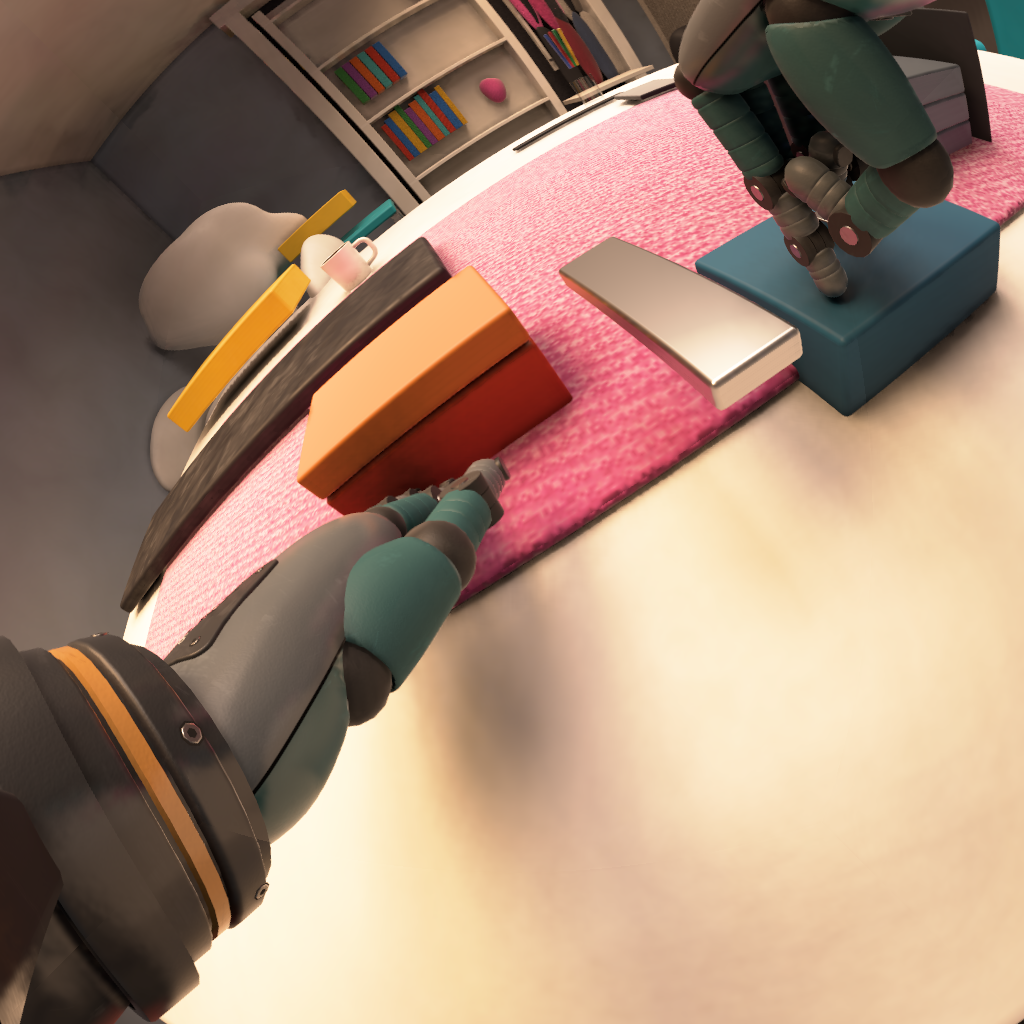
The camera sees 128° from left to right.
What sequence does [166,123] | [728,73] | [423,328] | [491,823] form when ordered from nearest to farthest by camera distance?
[728,73]
[491,823]
[423,328]
[166,123]

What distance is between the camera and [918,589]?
0.345 feet

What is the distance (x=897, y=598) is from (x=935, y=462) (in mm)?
57

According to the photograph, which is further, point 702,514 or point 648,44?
point 648,44

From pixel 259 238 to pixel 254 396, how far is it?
4.980ft

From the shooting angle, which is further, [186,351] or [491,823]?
[186,351]

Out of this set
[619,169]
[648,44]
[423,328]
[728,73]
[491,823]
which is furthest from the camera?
[648,44]

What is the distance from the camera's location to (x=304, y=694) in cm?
7.2

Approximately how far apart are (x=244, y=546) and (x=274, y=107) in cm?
319.5

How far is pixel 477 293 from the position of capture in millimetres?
221

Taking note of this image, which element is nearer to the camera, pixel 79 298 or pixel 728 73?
pixel 728 73

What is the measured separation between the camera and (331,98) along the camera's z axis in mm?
1841

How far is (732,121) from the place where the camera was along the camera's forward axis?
0.10 m

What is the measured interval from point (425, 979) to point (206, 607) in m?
0.40

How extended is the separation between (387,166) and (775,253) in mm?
3097

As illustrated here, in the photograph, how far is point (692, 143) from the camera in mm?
370

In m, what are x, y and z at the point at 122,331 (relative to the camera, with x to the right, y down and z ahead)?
(-1.823, -0.845, 1.482)

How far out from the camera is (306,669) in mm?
76

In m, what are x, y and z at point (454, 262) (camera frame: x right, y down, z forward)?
(-0.071, -0.306, 0.503)

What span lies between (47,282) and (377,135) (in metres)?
1.97

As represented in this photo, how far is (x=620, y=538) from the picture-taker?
184 mm

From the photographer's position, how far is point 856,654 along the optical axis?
0.358 ft

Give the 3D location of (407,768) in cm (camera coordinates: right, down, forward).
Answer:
(-4.6, 11.3, 17.7)
